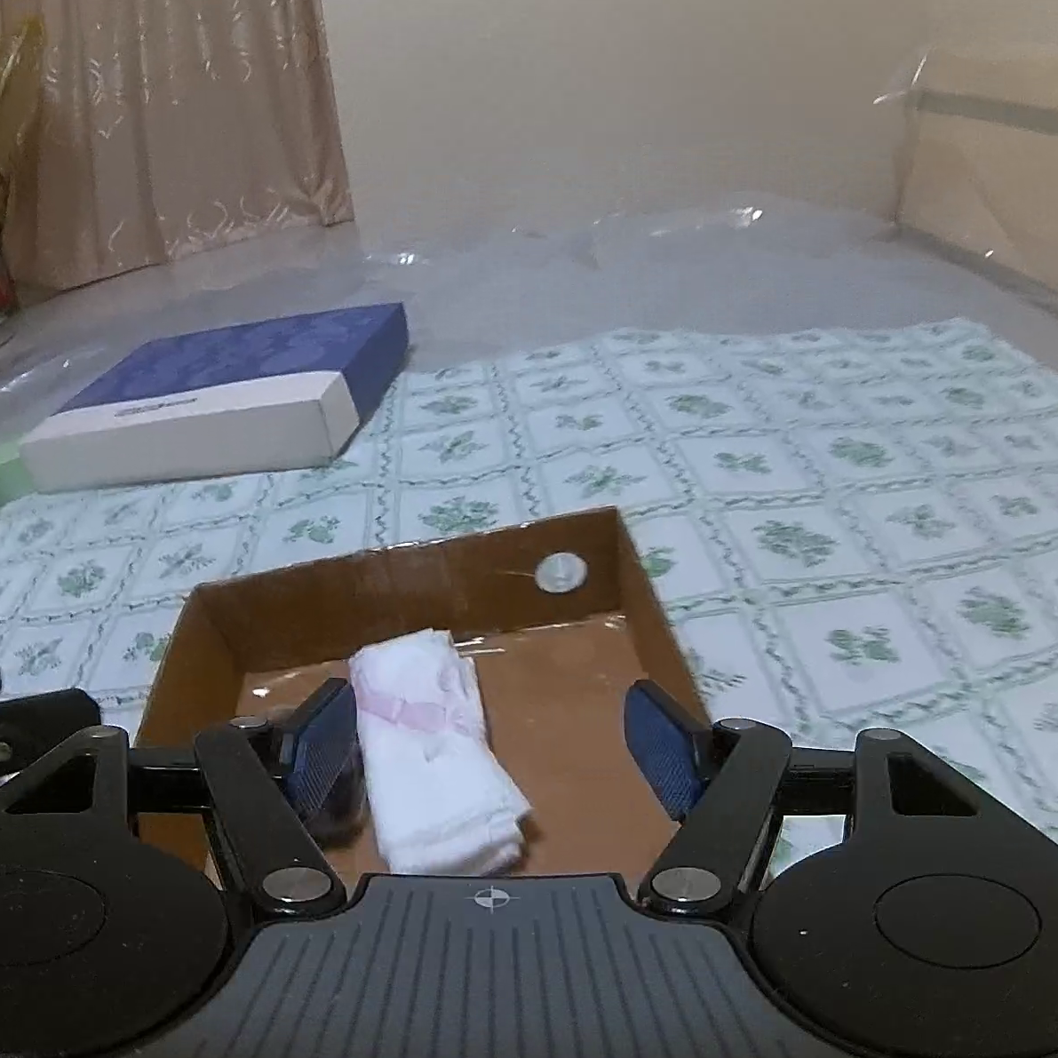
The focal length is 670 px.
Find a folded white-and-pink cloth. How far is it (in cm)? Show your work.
Location: (440, 764)
Opposite edges: (364, 770), (489, 745)
Size in pixels = √((489 - 364)² + (770 - 745)²) = 127 px
True size ≈ 5.1 cm
Distance from the camera = focal length · true size / size in pixels = 670 · 5.1 / 127 = 26.9 cm
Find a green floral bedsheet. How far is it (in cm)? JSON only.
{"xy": [848, 497], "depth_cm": 39.5}
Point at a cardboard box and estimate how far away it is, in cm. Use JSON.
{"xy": [657, 631], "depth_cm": 25.8}
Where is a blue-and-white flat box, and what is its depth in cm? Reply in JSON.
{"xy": [226, 400], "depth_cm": 51.7}
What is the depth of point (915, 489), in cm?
39.6
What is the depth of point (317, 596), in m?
0.314
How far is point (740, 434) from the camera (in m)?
0.464
